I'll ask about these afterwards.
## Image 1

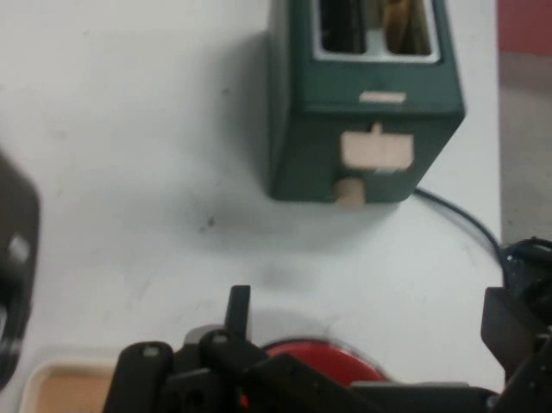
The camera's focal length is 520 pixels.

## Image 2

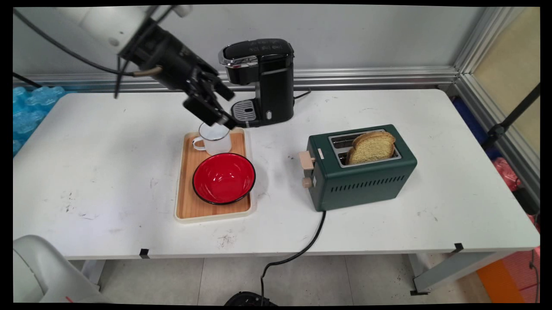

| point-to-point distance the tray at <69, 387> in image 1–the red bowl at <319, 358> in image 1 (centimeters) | 21 |
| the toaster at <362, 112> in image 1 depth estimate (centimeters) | 37 |
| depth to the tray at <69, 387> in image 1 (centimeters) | 43 |
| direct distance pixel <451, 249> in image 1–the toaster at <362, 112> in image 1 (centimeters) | 21 |
